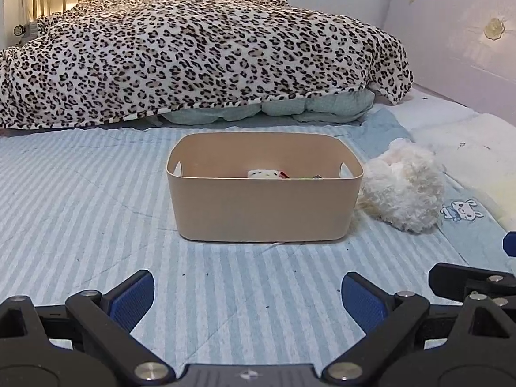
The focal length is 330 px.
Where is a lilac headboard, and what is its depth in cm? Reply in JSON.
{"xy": [505, 50], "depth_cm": 78.0}
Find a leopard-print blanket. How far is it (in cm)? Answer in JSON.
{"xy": [187, 54], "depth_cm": 83.7}
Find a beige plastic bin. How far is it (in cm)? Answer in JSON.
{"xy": [264, 208], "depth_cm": 46.0}
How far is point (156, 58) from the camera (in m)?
0.83
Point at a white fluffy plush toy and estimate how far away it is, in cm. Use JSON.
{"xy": [403, 191], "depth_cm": 51.9}
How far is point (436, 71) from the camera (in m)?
1.15
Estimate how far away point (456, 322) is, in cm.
7.1
